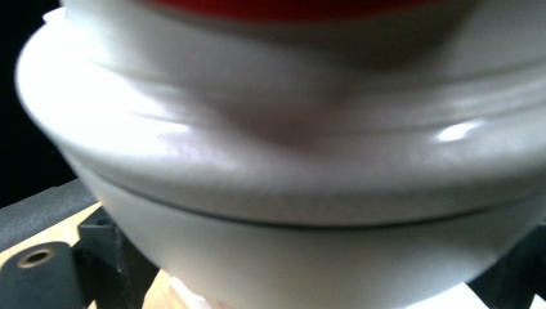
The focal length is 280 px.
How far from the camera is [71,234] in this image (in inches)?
17.24

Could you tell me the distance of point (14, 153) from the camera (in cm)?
110.0

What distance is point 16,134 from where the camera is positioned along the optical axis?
3.536ft

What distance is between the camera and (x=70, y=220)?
0.461m
